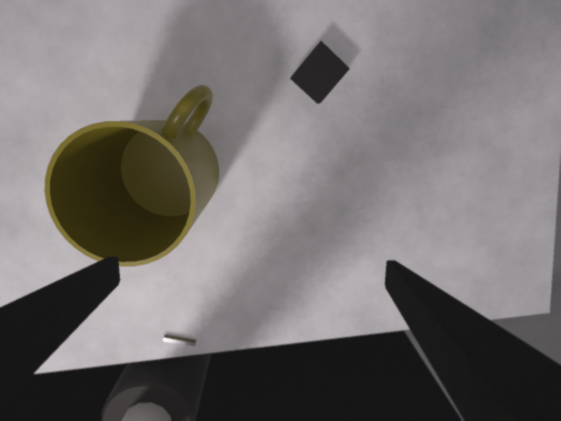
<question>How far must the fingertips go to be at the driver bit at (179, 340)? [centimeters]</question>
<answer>27</answer>
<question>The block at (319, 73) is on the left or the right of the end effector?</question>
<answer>right</answer>
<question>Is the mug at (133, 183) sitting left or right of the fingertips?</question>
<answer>left</answer>
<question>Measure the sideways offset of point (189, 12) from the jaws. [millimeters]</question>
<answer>63 to the left</answer>
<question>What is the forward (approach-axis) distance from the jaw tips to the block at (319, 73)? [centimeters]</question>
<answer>19</answer>
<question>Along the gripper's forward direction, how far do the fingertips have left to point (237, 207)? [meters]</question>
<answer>0.21</answer>
